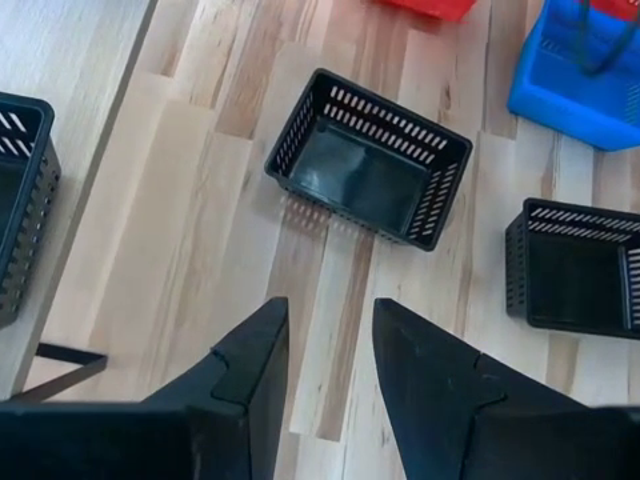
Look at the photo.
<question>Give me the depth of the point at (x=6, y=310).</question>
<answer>18.4cm</answer>
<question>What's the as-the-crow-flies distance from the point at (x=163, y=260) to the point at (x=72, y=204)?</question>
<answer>14.9cm</answer>
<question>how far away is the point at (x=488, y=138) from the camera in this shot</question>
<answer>46.3cm</answer>
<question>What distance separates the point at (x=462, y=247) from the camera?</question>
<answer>42.8cm</answer>
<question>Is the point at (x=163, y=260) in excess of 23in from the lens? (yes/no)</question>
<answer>no</answer>
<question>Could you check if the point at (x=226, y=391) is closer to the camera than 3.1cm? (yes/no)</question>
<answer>no</answer>
